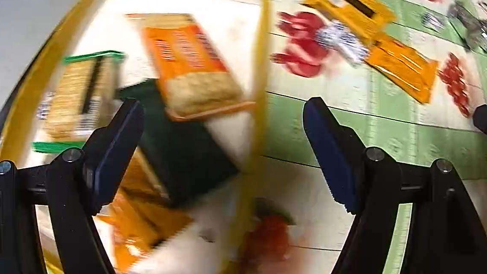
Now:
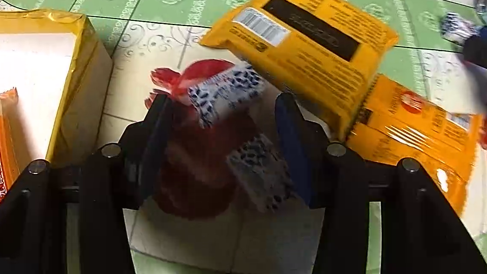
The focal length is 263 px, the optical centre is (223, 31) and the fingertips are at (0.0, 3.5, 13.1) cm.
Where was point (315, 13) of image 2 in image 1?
out of view
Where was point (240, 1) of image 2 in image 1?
out of view
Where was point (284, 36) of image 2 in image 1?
[343, 4]
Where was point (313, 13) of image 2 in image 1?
out of view
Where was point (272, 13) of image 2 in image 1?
out of view
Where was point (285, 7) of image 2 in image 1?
out of view
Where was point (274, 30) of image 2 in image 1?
[339, 1]
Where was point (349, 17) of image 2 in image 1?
[372, 3]
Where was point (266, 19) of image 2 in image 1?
out of view
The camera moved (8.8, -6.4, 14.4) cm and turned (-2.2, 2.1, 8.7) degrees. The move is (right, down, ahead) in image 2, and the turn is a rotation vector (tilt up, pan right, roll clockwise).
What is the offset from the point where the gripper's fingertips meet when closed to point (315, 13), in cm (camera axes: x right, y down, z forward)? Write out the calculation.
In image 1: out of view, so can't triangulate
Estimated depth ~ 14.5 cm
Right of the camera ~ 5.3 cm
Down from the camera ~ -1.0 cm
Offset = (right, down, depth) - fingertips = (5.3, -1.0, 14.5) - (0.0, 3.5, 13.1) = (5.3, -4.5, 1.4) cm
Would closing now pinch that exact spot? no
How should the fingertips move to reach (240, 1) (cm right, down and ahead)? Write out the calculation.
In image 1: out of view, so can't triangulate
Estimated depth ~ 17.9 cm
Right of the camera = (x - centre x) * depth / focal length = (240 - 223) * 17.9 / 263 = 1.2 cm
Down from the camera = (y - centre y) * depth / focal length = (1 - 31) * 17.9 / 263 = -2.0 cm
Offset = (right, down, depth) - fingertips = (1.2, -2.0, 17.9) - (0.0, 3.5, 13.1) = (1.2, -5.5, 4.8) cm
Would closing now pinch that exact spot? no
